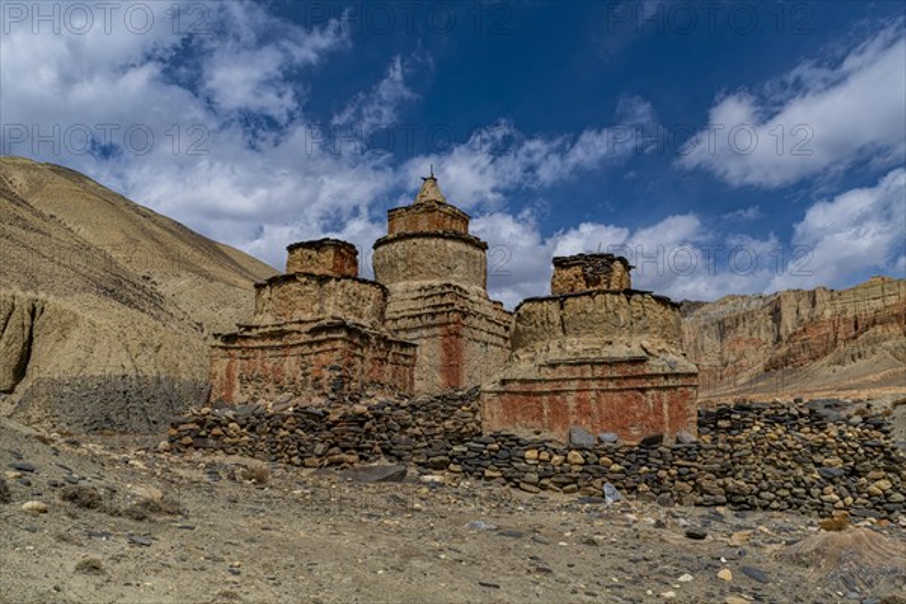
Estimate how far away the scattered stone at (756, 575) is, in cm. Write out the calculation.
Edges: (739, 567), (770, 581)
True span ≈ 42.9 cm
Apparent span = √((770 − 739)² + (581 − 567)²) = 34 px
Focal length ≈ 680 px
Depth = focal length × true span / apparent span = 680 × 42.9 / 34 = 858.0 cm
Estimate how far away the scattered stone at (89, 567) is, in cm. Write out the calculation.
Edges: (75, 565), (104, 567)
True span ≈ 24.3 cm
Apparent span = √((104 − 75)² + (567 − 565)²) = 29 px
Depth = focal length × true span / apparent span = 680 × 24.3 / 29 = 569.8 cm
